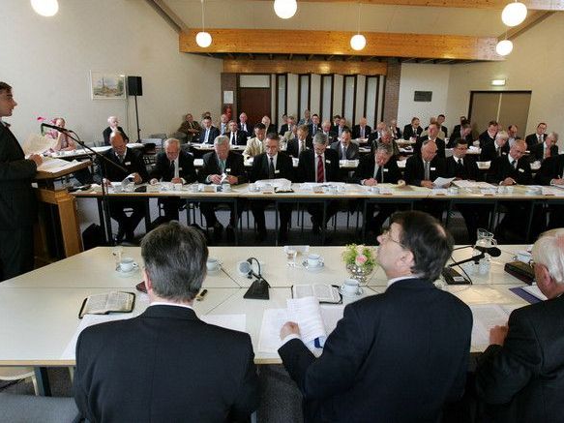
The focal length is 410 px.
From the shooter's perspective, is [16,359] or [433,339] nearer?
[433,339]

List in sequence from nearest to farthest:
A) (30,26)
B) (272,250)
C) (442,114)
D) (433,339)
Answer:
1. (433,339)
2. (272,250)
3. (30,26)
4. (442,114)

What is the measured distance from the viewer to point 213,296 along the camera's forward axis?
7.40ft

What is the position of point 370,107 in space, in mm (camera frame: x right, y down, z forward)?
(3092, -3630, 14355)

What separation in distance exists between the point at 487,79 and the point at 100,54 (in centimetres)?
1054

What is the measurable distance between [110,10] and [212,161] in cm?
558

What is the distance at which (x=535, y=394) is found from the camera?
137 cm

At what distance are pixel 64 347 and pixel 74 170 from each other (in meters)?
1.78

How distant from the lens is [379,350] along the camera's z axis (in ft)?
4.28

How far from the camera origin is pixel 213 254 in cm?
284

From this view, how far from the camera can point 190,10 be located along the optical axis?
35.2 feet

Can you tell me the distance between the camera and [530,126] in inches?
412

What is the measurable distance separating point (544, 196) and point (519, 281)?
2843 millimetres

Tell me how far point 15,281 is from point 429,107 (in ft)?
45.8

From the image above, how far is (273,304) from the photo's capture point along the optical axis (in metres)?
2.17

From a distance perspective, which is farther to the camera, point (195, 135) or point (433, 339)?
point (195, 135)

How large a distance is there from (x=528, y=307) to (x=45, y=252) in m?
3.50

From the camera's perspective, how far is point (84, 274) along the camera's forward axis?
251cm

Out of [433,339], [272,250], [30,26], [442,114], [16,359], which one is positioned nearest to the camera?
[433,339]

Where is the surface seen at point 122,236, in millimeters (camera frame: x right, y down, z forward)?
(-1988, 314, 5162)

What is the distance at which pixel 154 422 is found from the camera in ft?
3.72

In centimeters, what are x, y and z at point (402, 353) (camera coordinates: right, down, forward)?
(39, 45, 130)

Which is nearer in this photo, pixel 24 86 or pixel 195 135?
pixel 24 86
